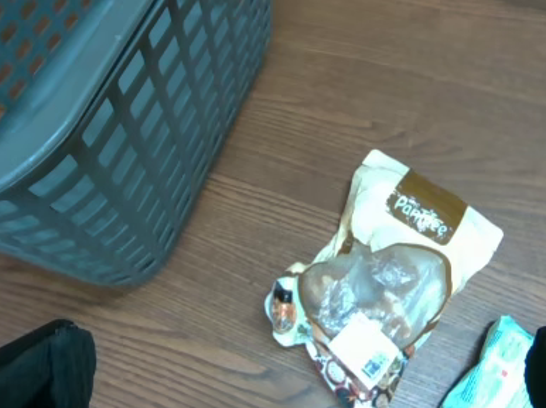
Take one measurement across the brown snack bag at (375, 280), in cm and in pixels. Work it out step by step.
Real size ≈ 20.6 cm
Edge pixels: (317, 365), (439, 188)
Size in pixels = √((439 − 317)² + (365 − 188)²) = 215 px
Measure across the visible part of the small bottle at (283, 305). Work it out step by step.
Real size ≈ 3.6 cm
Edge pixels: (283, 288), (283, 332)
Size in pixels = 332 − 288 = 44 px
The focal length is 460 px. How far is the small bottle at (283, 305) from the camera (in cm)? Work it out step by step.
Distance from the camera = focal length × real size / size in pixels = 460 × 3.6 / 44 = 37.6 cm
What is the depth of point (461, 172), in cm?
49.2
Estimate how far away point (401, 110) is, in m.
0.532
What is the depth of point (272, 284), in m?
0.437
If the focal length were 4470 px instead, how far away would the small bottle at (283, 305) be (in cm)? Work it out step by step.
Distance from the camera = focal length × real size / size in pixels = 4470 × 3.6 / 44 = 365.7 cm
